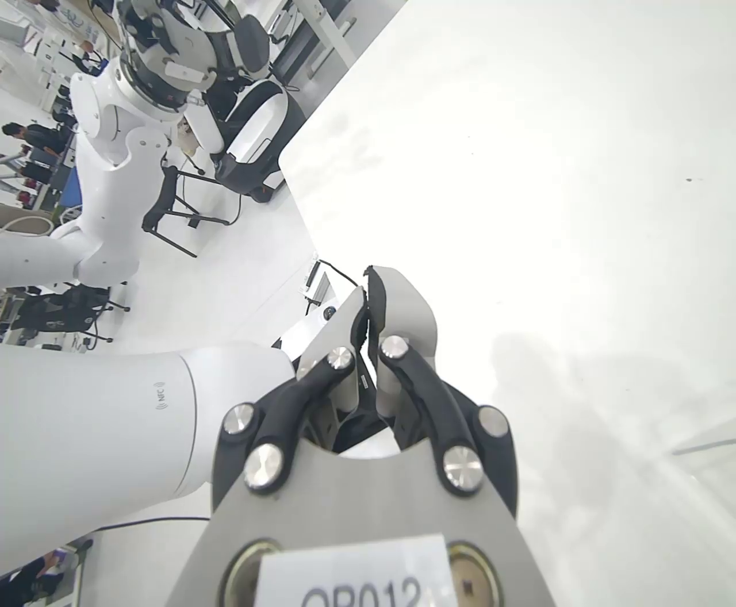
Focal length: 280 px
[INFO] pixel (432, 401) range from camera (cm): 6.9
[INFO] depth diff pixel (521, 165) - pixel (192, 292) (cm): -194.9
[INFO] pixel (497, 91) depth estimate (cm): 33.8
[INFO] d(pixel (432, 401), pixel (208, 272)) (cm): 253.4
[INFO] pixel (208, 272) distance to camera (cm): 216.8
